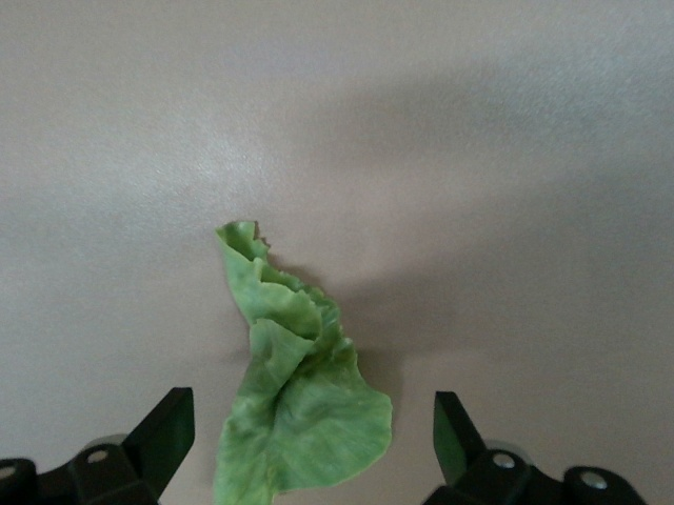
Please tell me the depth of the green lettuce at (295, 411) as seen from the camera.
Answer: 18.4 cm
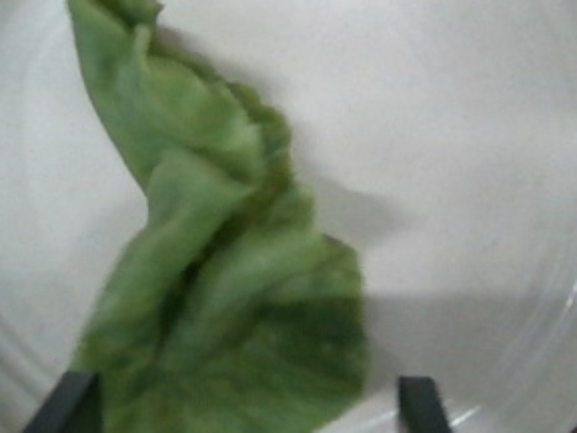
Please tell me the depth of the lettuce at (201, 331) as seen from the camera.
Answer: 18.4 cm
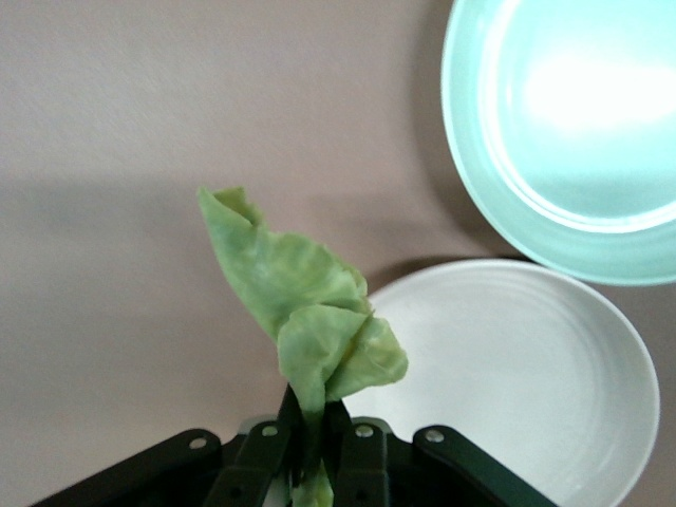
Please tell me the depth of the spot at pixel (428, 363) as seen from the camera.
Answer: 23.5 cm
